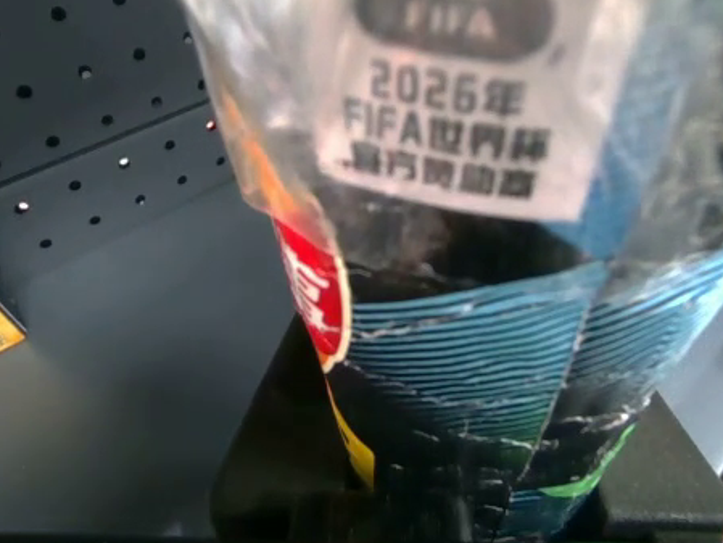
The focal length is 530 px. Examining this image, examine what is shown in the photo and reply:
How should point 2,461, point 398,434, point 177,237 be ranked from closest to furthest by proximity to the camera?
point 398,434 < point 2,461 < point 177,237

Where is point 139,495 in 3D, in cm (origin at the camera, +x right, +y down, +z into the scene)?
(-8.2, 8.3, 19.9)

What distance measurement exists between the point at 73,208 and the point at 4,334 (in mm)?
59

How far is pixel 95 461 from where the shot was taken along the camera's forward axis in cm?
20.5

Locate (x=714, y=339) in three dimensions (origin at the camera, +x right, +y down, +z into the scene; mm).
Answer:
(187, 36, 265)

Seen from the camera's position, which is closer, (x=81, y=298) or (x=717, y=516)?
(x=717, y=516)

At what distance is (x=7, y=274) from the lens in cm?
23.4

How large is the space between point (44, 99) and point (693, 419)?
30.7 centimetres

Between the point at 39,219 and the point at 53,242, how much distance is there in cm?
1.4

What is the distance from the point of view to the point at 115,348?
0.23 m

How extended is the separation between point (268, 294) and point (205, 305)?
3.0 centimetres

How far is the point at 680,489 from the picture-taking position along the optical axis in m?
0.07

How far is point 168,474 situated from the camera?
0.20 m

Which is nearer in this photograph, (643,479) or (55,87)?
(643,479)

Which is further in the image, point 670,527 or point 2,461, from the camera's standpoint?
point 2,461

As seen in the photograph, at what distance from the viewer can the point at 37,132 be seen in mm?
209

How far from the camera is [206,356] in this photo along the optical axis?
0.24 m

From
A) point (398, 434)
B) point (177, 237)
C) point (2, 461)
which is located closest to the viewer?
point (398, 434)

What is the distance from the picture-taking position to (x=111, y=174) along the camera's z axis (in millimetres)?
241

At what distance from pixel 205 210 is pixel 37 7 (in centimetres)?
11.8

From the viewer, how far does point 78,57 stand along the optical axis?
0.662 feet

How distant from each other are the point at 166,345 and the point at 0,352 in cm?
6.4

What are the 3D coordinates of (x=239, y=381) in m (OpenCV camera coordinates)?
(-0.053, 0.048, 0.234)
